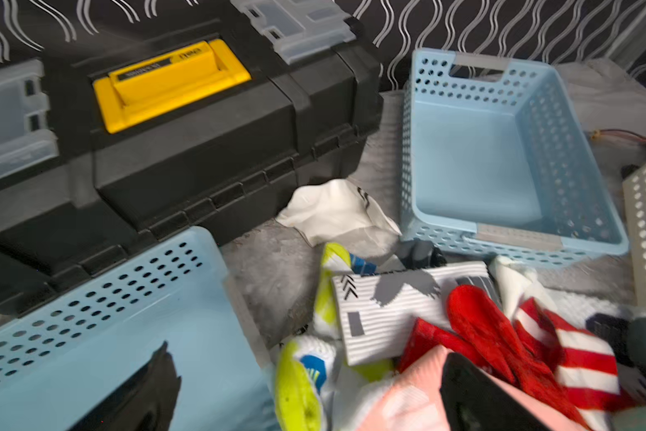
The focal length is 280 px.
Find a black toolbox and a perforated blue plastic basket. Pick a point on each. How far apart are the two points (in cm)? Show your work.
Black toolbox: pixel (212, 165), depth ≈ 24.5 cm
Perforated blue plastic basket: pixel (7, 392), depth ≈ 27.9 cm
Gap across the image ≈ 30.1 cm
Depth gap = 27.9 − 24.5 = 3.4 cm
Total distance = √(gap across the image² + depth gap²) = √(30.1² + 3.4²) = 30.3 cm
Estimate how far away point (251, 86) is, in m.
0.24
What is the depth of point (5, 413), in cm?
27.1
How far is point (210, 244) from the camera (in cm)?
27.1
